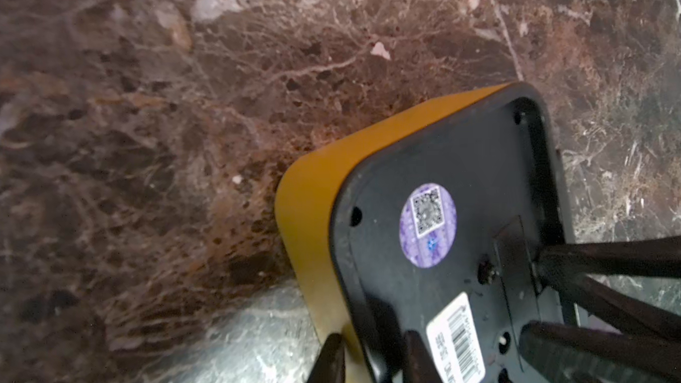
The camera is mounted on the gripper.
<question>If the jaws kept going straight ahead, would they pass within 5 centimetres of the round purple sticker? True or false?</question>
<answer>True.</answer>
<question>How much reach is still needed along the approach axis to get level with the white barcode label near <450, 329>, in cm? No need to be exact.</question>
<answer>Roughly 1 centimetre.</answer>
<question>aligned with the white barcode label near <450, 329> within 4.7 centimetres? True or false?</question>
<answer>True.</answer>
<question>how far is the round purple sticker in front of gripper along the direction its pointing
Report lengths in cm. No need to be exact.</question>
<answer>Roughly 2 centimetres.</answer>
